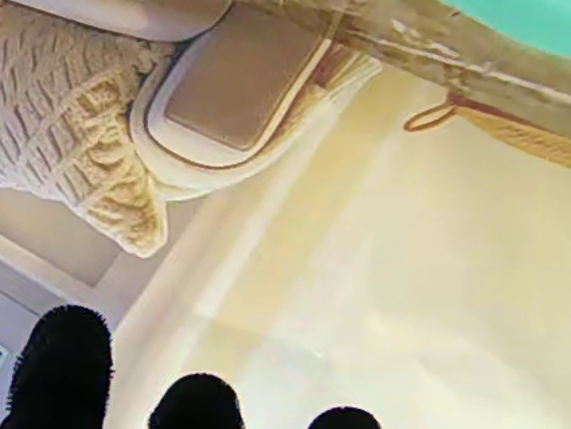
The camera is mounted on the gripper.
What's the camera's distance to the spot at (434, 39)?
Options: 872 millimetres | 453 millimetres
453 millimetres

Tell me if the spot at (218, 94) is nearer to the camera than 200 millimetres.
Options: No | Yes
No

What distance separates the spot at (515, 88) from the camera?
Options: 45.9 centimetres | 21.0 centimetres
45.9 centimetres

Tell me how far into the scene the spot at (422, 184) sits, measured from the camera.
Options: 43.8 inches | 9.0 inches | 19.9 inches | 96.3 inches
19.9 inches

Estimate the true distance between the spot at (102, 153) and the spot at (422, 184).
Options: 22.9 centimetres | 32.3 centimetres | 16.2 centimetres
22.9 centimetres

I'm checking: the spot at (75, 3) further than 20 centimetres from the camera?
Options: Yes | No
Yes

